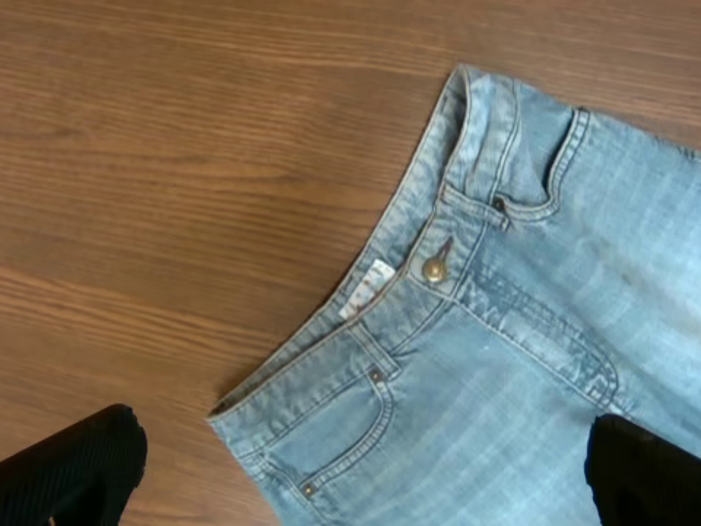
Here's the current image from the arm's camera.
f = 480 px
Question: Is the gap between the camera and the point at 418,72 smaller than 200 mm?
Answer: nope

Question: I want to know how far the point at 276,27 is from the camera.
Answer: Depth: 351 mm.

Question: Straight-line distance, the point at 397,379 to the point at 418,72?
Answer: Approximately 227 mm.

Question: Is the point at 673,367 in excess of 100 mm from the lens?
Answer: yep

Question: Guess how far the point at 69,97 is from the lens.
Answer: The camera is 375 mm from the point at 69,97.

Question: Distance, the point at 178,440 to the point at 673,367?
Answer: My estimate is 382 mm.

Question: Guess how far the point at 397,379 is from the lens.
Answer: Its depth is about 359 mm.

